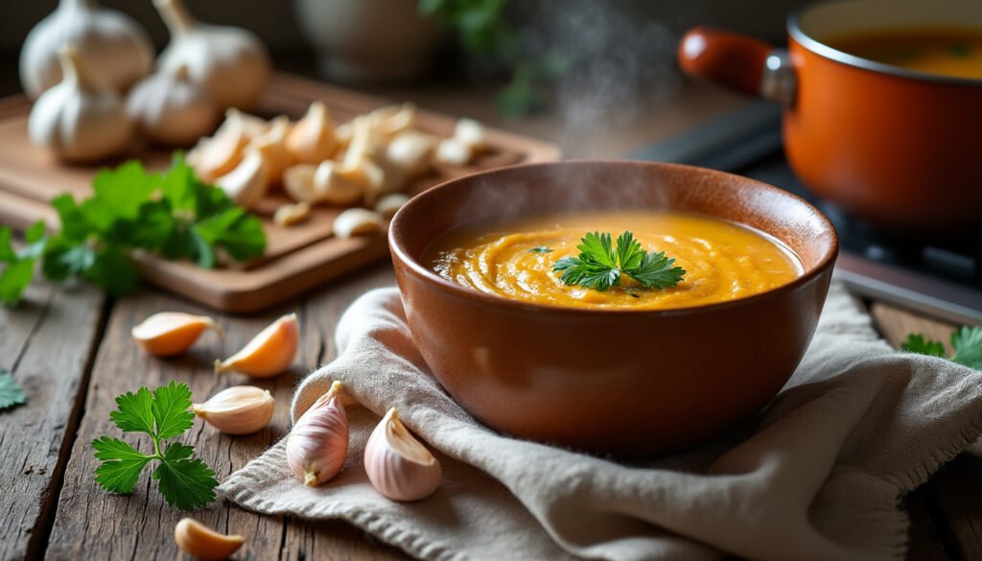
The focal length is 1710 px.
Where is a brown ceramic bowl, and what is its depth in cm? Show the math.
Position in the image: (609, 346)
Endpoints: (405, 303), (817, 318)
Apparent size = sqrt((817 - 405)^2 + (318 - 303)^2) = 412 px
Physical size: about 14.3 cm
Distance = focal length * physical size / apparent size = 1710 * 14.3 / 412 = 59.4 cm
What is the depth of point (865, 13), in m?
0.860
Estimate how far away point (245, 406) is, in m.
0.650
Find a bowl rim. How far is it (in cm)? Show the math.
Position in the image: (607, 313)
Endpoints: (391, 245), (834, 249)
Apparent size = sqrt((834 - 391)^2 + (249 - 245)^2) = 443 px
Physical size: about 15.2 cm
Distance = focal length * physical size / apparent size = 1710 * 15.2 / 443 = 58.7 cm
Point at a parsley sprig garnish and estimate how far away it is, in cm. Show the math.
Position in the image: (617, 264)
Endpoints: (556, 262), (685, 269)
Apparent size = sqrt((685 - 556)^2 + (269 - 262)^2) = 129 px
Physical size: about 4.7 cm
Distance = focal length * physical size / apparent size = 1710 * 4.7 / 129 = 62.3 cm
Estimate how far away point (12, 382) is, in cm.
69.2
